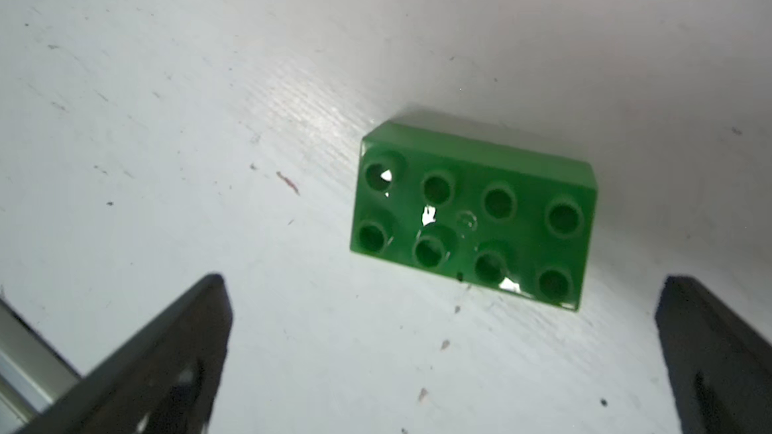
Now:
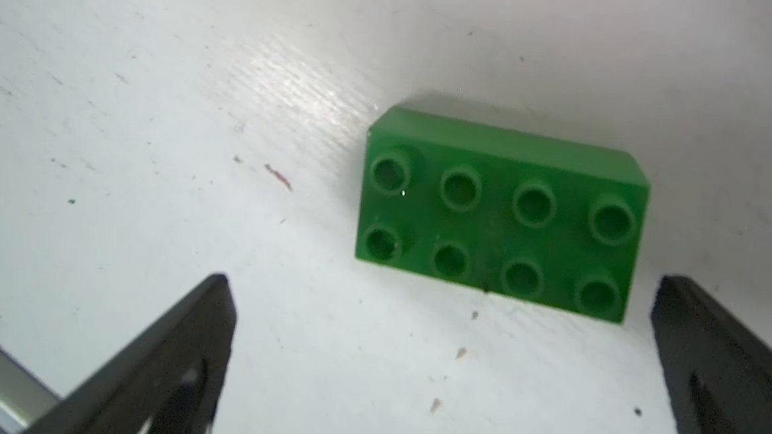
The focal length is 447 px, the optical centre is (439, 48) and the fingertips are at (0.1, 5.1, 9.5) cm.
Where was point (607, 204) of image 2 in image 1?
[560, 202]
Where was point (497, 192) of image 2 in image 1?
[468, 192]
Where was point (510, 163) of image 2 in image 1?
[480, 167]
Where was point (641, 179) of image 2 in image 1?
[590, 182]
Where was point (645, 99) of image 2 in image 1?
[601, 115]
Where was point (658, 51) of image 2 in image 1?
[611, 73]
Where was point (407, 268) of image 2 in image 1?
[393, 259]
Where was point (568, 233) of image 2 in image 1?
[527, 227]
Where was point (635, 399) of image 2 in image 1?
[600, 390]
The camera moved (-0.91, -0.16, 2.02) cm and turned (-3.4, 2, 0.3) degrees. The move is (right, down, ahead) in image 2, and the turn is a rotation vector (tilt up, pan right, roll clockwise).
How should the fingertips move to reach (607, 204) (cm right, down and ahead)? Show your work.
In image 1: (560, 202)
Lens distortion: small
Without the rotation = (560, 202) rotated by (3.4, -2, -0.3) degrees = (542, 171)
Parallax in x = 542 - 607 = -65 px
Pixels from centre = 542 - 439 = 103 px
Depth = (focal length * move right - pixels from centre * move ahead) / parallax = (447 * (-0.91) - 103 * 2.02) / (-65) = (-406.77 - 208.06) / (-65) = -614.83 / (-65) = 9.5 cm
Right of the camera ~ 3.6 cm
Down from the camera ~ 3.1 cm
Offset = (right, down, depth) - fingertips = (3.6, 3.1, 9.5) - (0.1, 5.1, 9.5) = (3.5, -2.0, 0.0) cm
Would closing now pinch that exact spot? no
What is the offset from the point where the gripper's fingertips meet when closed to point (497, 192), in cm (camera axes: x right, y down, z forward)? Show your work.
In image 1: (468, 192)
Lens distortion: small
Without the rotation = (468, 192) rotated by (3.4, -2, -0.3) degrees = (453, 163)
Parallax in x = 453 - 497 = -44 px
Pixels from centre = 453 - 439 = 14 px
Depth = (focal length * move right - pixels from centre * move ahead) / parallax = (447 * (-0.91) - 14 * 2.02) / (-44) = (-406.77 - 28.28) / (-44) = -435.05 / (-44) = 9.9 cm
Right of the camera ~ 1.3 cm
Down from the camera ~ 3.0 cm
Offset = (right, down, depth) - fingertips = (1.3, 3.0, 9.9) - (0.1, 5.1, 9.5) = (1.2, -2.1, 0.4) cm
Would closing now pinch that exact spot? maybe
